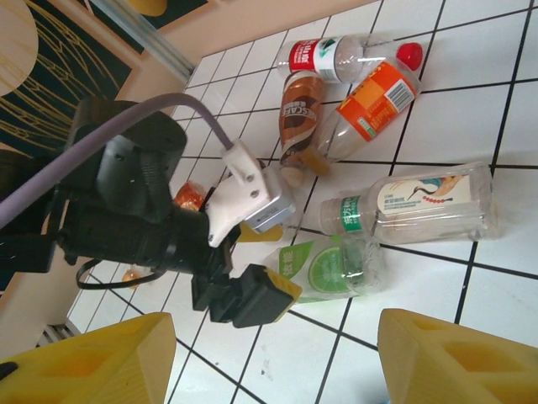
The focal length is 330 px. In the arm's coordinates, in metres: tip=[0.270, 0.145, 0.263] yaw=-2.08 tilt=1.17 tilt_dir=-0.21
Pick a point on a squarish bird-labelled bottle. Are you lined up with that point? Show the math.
Squarish bird-labelled bottle: at (412, 206)
Spot straight below the gripper: (458, 396)
Gap right in the picture ~ 0.017 m, ignoring height (the point only appears left of the landing spot because of the viewpoint)
Gap up in the picture ~ 0.140 m
Picture right, in the arm's axes = (cos(yaw), sin(yaw)) = (cos(-2.08), sin(-2.08)) = (-0.487, -0.873)
Picture up, in the arm's axes = (-sin(yaw), cos(yaw)) = (0.873, -0.487)
Move = gap right * picture right + gap up * picture up = 0.017 * (-0.487, -0.873) + 0.140 * (0.873, -0.487) = (0.114, -0.083) m
New position = tip + move = (0.270, 0.145) + (0.114, -0.083) = (0.384, 0.062) m
Length of the move = sqrt(0.114**2 + (-0.083)**2) = 0.141 m
Lined up (within 0.02 m)? 0.141 >= 0.02, so no
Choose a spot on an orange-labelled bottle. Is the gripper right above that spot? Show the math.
Orange-labelled bottle: at (370, 105)
Spot straight below the gripper: (458, 396)
Gap right in the picture ~ 0.007 m, ignoring height (the point only appears left of the landing spot because of the viewpoint)
Gap up in the picture ~ 0.283 m
Picture right, in the arm's axes = (cos(yaw), sin(yaw)) = (cos(-2.08), sin(-2.08)) = (-0.487, -0.873)
Picture up, in the arm's axes = (-sin(yaw), cos(yaw)) = (0.873, -0.487)
Move = gap right * picture right + gap up * picture up = 0.007 * (-0.487, -0.873) + 0.283 * (0.873, -0.487) = (0.244, -0.144) m
New position = tip + move = (0.270, 0.145) + (0.244, -0.144) = (0.514, 0.001) m
Length of the move = sqrt(0.244**2 + (-0.144)**2) = 0.283 m
Lined up (within 0.02 m)? 0.283 >= 0.02, so no
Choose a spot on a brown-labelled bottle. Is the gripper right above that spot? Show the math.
Brown-labelled bottle: at (298, 114)
Spot straight below the gripper: (458, 396)
Gap right in the picture ~ -0.085 m
Gap up in the picture ~ 0.334 m
Picture right, in the arm's axes = (cos(yaw), sin(yaw)) = (cos(-2.08), sin(-2.08)) = (-0.487, -0.873)
Picture up, in the arm's axes = (-sin(yaw), cos(yaw)) = (0.873, -0.487)
Move = gap right * picture right + gap up * picture up = -0.085 * (-0.487, -0.873) + 0.334 * (0.873, -0.487) = (0.333, -0.088) m
New position = tip + move = (0.270, 0.145) + (0.333, -0.088) = (0.603, 0.057) m
Length of the move = sqrt(0.333**2 + (-0.088)**2) = 0.344 m
Lined up (within 0.02 m)? 0.344 >= 0.02, so no
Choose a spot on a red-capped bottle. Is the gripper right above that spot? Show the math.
Red-capped bottle: at (345, 55)
Spot straight below the gripper: (458, 396)
Gap right in the picture ~ -0.005 m
Gap up in the picture ~ 0.393 m
Picture right, in the arm's axes = (cos(yaw), sin(yaw)) = (cos(-2.08), sin(-2.08)) = (-0.487, -0.873)
Picture up, in the arm's axes = (-sin(yaw), cos(yaw)) = (0.873, -0.487)
Move = gap right * picture right + gap up * picture up = -0.005 * (-0.487, -0.873) + 0.393 * (0.873, -0.487) = (0.346, -0.187) m
New position = tip + move = (0.270, 0.145) + (0.346, -0.187) = (0.616, -0.042) m
Length of the move = sqrt(0.346**2 + (-0.187)**2) = 0.393 m
Lined up (within 0.02 m)? 0.393 >= 0.02, so no
